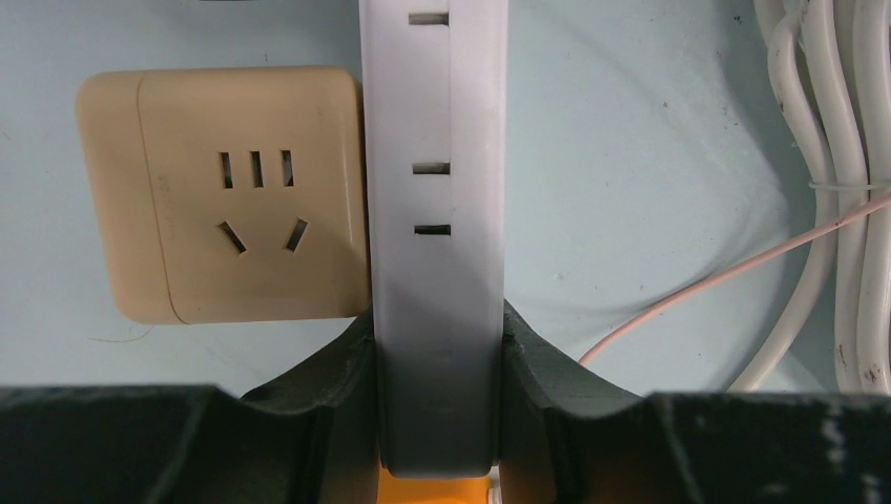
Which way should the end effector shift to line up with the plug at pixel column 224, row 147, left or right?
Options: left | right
left

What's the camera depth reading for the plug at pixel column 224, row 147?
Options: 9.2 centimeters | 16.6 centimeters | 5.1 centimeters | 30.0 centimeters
9.2 centimeters

